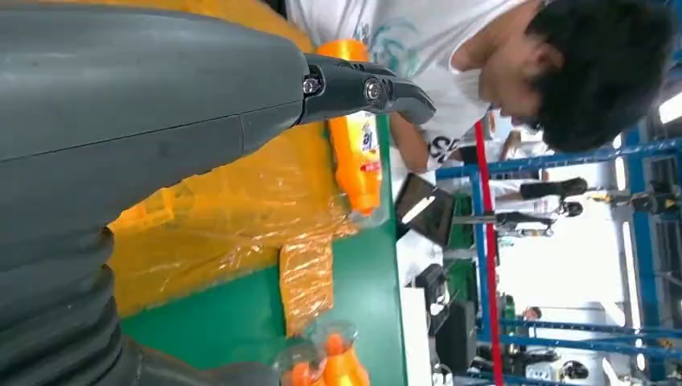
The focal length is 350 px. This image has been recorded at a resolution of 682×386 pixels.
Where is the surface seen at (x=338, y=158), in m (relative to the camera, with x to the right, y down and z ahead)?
(-0.012, -0.053, 0.505)

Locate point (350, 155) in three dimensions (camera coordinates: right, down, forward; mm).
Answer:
(5, -56, 493)

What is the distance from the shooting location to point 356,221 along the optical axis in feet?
1.917

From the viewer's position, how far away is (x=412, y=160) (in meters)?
0.859

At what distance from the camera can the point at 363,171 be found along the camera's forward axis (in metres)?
0.505

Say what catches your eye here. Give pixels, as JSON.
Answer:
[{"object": "sheet", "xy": [234, 218]}]

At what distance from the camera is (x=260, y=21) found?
1.387 feet

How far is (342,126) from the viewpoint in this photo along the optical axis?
19.04 inches

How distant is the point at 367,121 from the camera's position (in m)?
0.510

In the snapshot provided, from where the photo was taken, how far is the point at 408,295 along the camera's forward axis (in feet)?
2.624

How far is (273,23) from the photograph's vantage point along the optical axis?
1.461 feet
